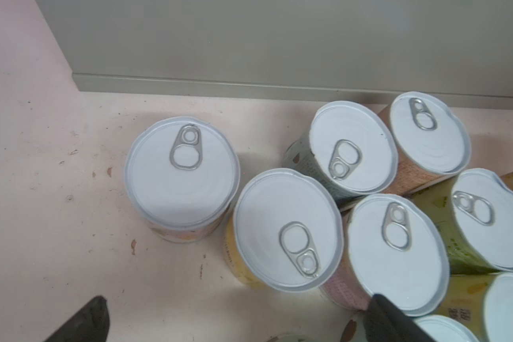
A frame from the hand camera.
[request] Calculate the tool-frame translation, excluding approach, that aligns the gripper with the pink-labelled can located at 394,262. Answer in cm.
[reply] Move the gripper 10.9 centimetres right and 4.9 centimetres down.
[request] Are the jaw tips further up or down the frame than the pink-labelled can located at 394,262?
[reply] In the frame, the jaw tips appear further down.
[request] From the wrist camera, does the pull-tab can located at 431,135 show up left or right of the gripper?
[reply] Hmm, right.
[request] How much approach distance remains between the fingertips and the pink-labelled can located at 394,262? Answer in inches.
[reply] About 2.7 inches.
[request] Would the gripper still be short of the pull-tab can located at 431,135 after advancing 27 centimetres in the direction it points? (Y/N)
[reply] N
